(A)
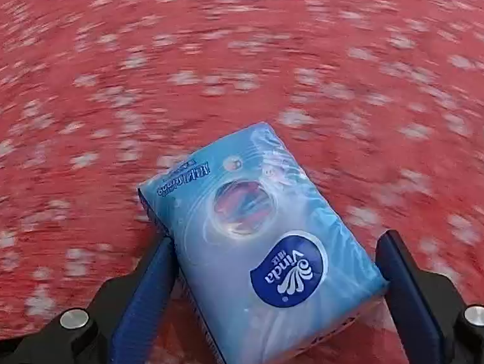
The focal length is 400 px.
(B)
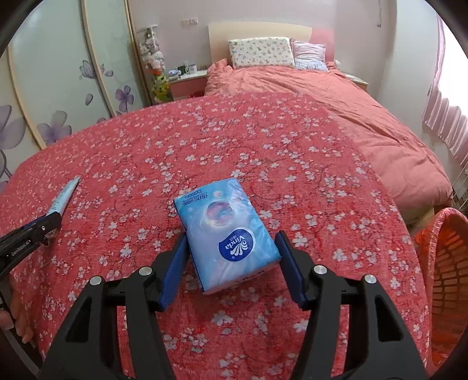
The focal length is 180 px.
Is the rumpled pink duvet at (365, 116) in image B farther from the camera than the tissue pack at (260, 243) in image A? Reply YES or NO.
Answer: YES.
